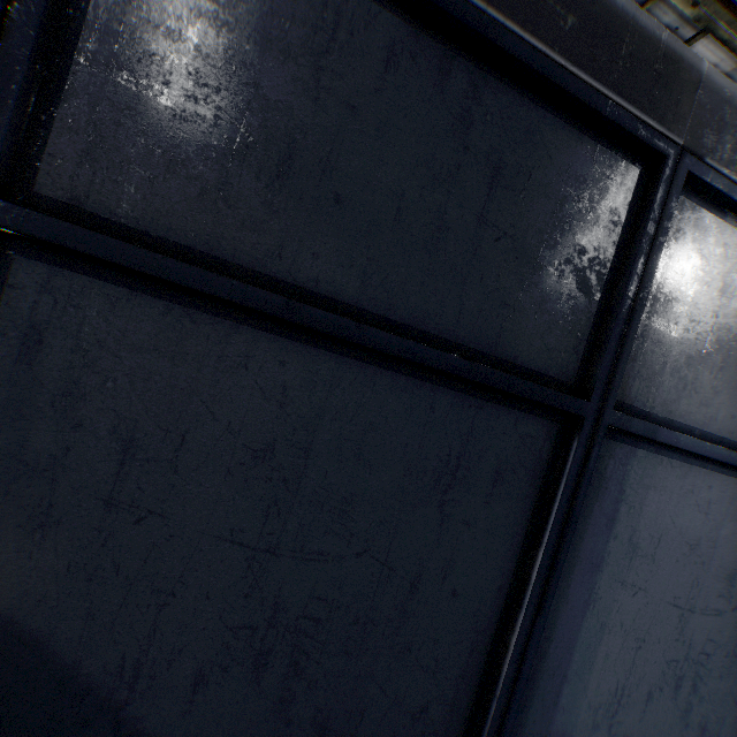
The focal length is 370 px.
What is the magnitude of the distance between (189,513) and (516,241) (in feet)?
4.56

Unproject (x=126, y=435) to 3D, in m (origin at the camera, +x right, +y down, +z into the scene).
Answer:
(-0.67, 0.19, 1.02)

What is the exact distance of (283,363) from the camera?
1.12 m

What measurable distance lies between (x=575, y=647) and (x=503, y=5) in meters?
2.40

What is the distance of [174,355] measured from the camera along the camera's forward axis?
3.41 ft

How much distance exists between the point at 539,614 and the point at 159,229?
185 centimetres

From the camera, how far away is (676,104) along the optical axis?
1.38 metres

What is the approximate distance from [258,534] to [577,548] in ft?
4.19

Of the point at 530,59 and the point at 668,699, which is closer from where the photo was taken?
the point at 530,59

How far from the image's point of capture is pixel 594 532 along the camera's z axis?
1533mm

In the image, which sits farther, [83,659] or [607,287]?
[607,287]

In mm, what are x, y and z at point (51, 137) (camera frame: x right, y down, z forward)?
(-791, -575, 918)

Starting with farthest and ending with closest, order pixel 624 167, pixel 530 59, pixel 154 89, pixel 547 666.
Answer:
pixel 547 666
pixel 624 167
pixel 530 59
pixel 154 89

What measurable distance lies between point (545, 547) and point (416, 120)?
157cm

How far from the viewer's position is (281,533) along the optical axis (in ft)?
3.84

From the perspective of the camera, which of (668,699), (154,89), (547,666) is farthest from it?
(668,699)

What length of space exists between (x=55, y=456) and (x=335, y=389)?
0.77m

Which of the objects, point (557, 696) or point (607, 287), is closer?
point (607, 287)

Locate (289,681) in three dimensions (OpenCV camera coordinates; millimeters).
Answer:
(-261, 1036, 1221)

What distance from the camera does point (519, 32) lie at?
118 cm

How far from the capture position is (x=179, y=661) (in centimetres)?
112

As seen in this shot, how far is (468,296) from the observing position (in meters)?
1.27

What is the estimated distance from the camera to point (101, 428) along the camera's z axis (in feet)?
3.30
